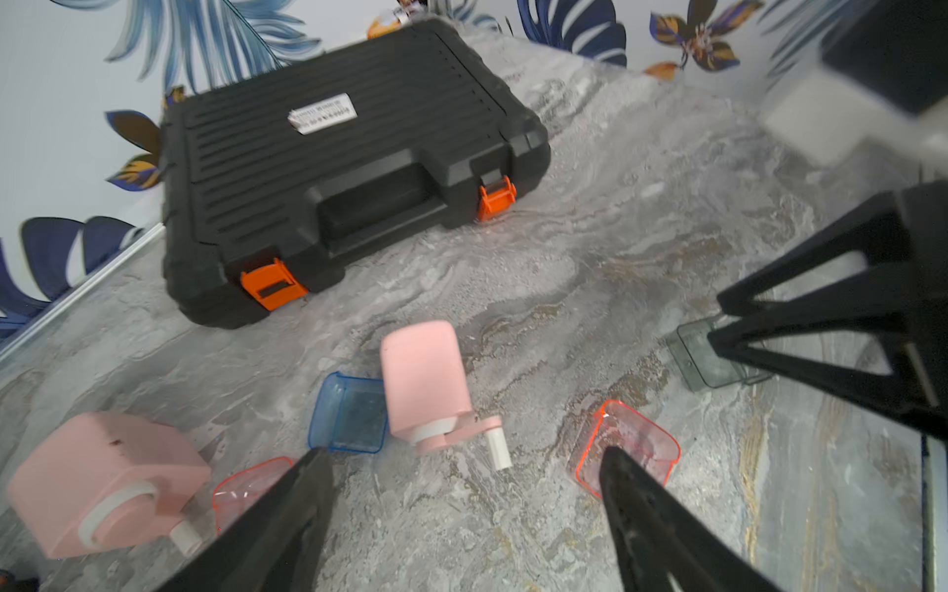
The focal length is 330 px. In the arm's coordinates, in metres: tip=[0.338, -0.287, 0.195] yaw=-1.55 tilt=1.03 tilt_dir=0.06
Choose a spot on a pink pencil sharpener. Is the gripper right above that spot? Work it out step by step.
Pink pencil sharpener: pixel (423, 379)
Where the gripper would land: (483, 487)
Gap right in the image ~ -0.035 m
Gap up in the image ~ 0.055 m
Image right, in the arm's axes = (cos(yaw), sin(yaw)) = (cos(-1.55), sin(-1.55)) = (0.021, -1.000)
Image up, in the arm's axes = (-sin(yaw), cos(yaw)) = (1.000, 0.021)
Move = gap right * image right + gap up * image up = -0.035 * (0.021, -1.000) + 0.055 * (1.000, 0.021) = (0.054, 0.036) m
Goal = tip + move = (0.338, -0.287) + (0.054, 0.036) = (0.392, -0.251) m
Distance to move = sqrt(0.054**2 + 0.036**2) = 0.065 m
Lined up (within 0.02 m)? 0.065 >= 0.02, so no
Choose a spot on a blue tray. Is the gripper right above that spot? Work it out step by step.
Blue tray: pixel (351, 415)
Where the gripper would land: (483, 487)
Gap right in the image ~ -0.109 m
Gap up in the image ~ 0.050 m
Image right, in the arm's axes = (cos(yaw), sin(yaw)) = (cos(-1.55), sin(-1.55)) = (0.021, -1.000)
Image up, in the arm's axes = (-sin(yaw), cos(yaw)) = (1.000, 0.021)
Move = gap right * image right + gap up * image up = -0.109 * (0.021, -1.000) + 0.050 * (1.000, 0.021) = (0.048, 0.110) m
Goal = tip + move = (0.338, -0.287) + (0.048, 0.110) = (0.386, -0.177) m
Distance to move = sqrt(0.048**2 + 0.110**2) = 0.120 m
Lined up (within 0.02 m)? 0.120 >= 0.02, so no
